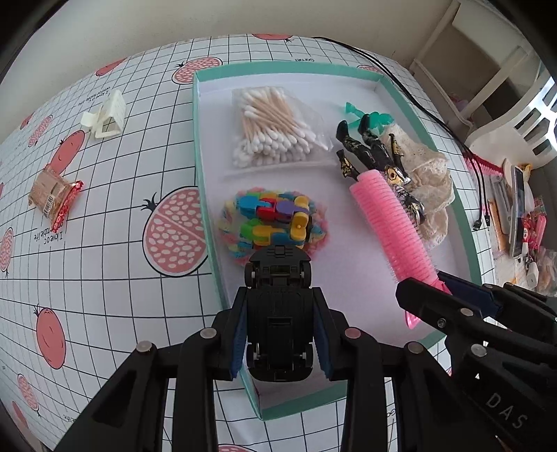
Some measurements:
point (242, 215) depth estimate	5in
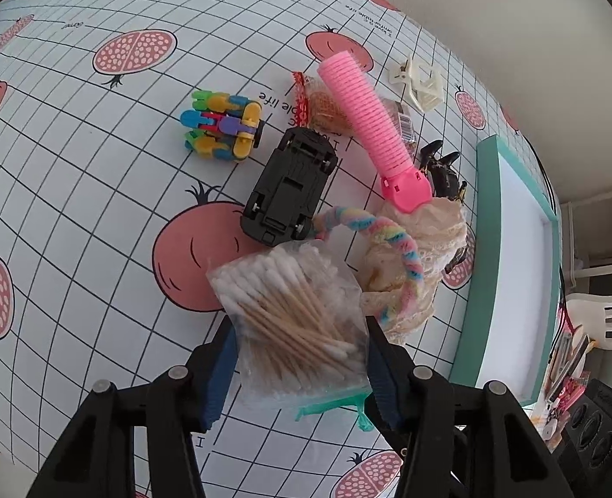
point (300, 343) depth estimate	4in
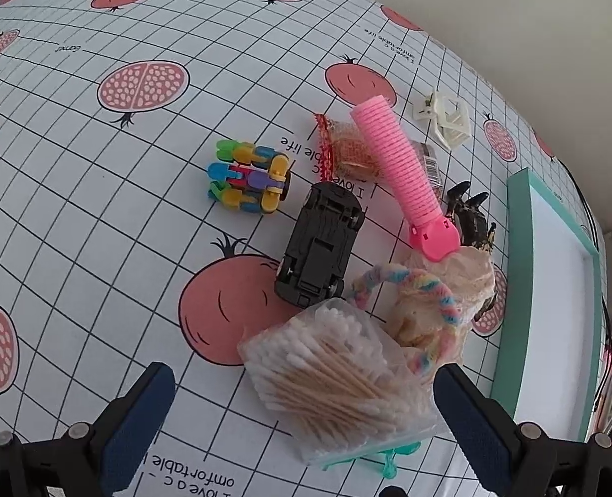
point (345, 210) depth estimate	6in
